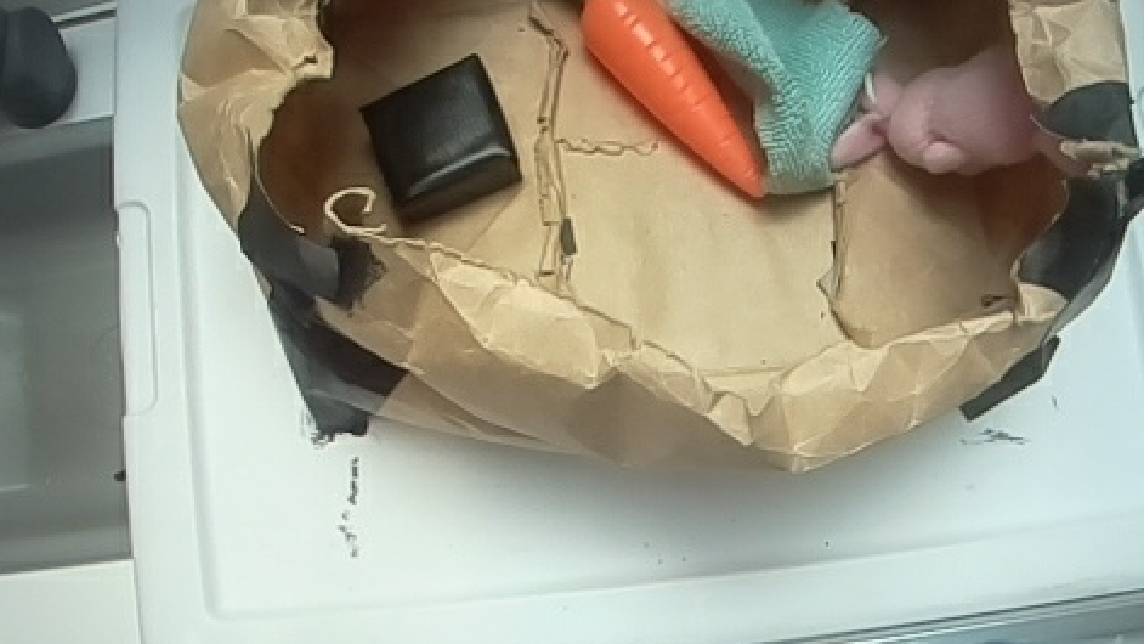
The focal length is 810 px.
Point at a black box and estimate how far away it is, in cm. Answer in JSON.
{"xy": [443, 132], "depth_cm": 28.2}
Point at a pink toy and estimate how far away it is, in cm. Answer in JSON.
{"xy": [965, 113], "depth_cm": 25.7}
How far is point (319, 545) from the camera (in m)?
0.294
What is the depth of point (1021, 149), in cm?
24.8
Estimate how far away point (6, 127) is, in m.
0.316
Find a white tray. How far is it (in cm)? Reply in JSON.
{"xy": [666, 538], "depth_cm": 29.2}
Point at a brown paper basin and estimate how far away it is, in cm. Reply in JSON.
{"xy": [666, 390], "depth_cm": 17.4}
